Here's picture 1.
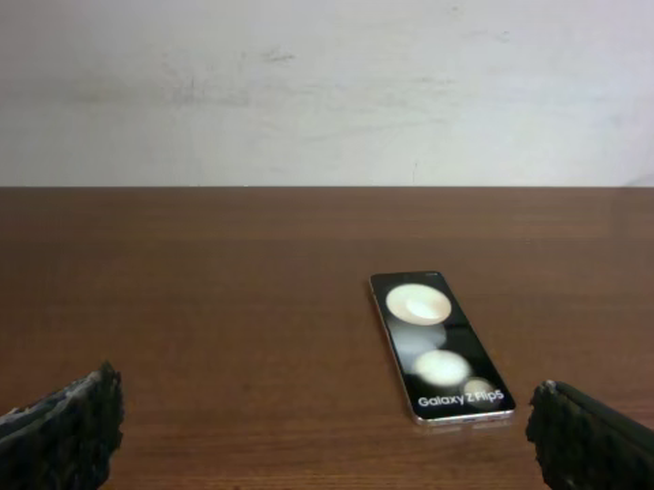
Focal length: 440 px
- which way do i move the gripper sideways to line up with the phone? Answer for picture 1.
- right
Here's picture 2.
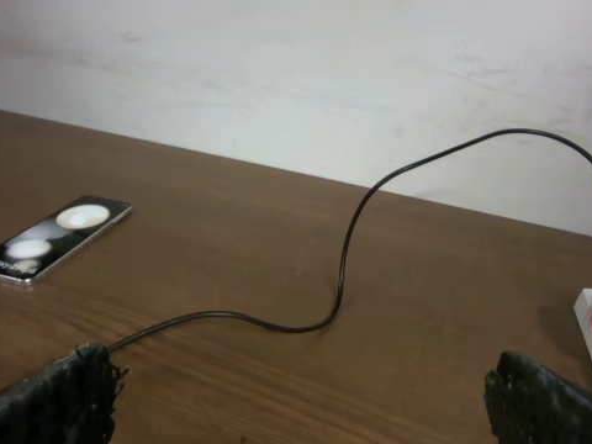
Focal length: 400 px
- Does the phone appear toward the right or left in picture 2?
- left
